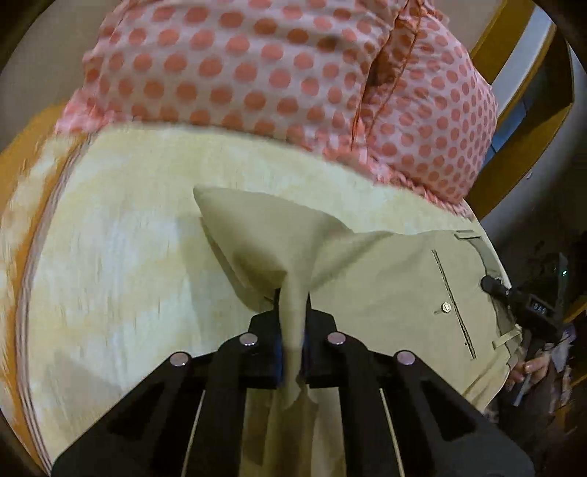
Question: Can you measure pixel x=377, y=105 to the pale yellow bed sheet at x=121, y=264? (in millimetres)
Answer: 470 millimetres.

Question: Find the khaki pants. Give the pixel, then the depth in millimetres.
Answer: x=385, y=279, 186 millimetres

